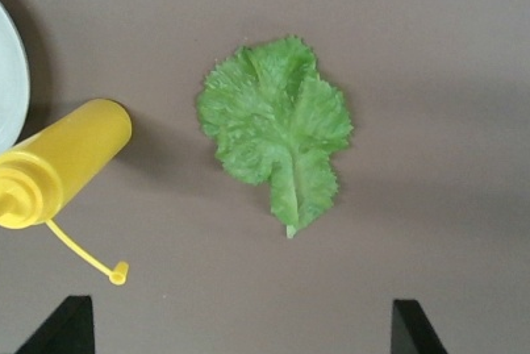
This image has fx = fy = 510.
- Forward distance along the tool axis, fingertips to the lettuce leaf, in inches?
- Around 9.7 inches to go.
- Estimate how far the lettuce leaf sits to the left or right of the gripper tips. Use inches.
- Roughly 0.4 inches to the right for the lettuce leaf.
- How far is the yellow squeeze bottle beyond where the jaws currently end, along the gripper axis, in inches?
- Looks like 5.0 inches.
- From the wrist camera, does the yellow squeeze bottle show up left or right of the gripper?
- Left, no doubt.
